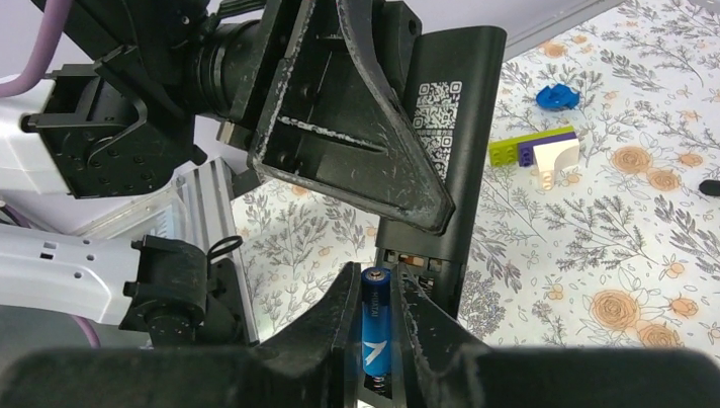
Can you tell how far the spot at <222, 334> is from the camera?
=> Approximately 18.3 inches.
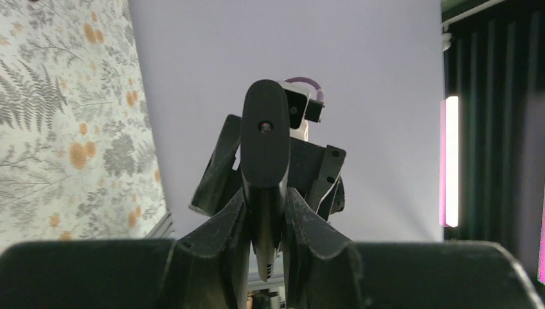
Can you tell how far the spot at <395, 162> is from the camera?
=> Approximately 36.6 inches.
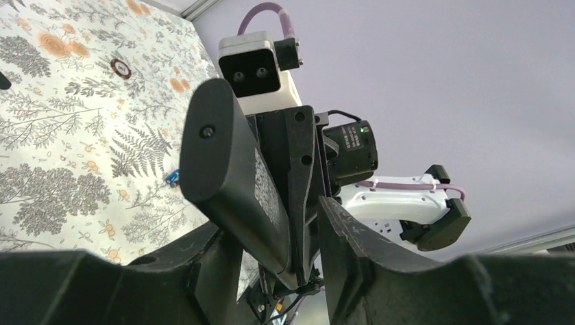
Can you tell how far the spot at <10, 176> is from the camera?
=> Approximately 12.9 inches.
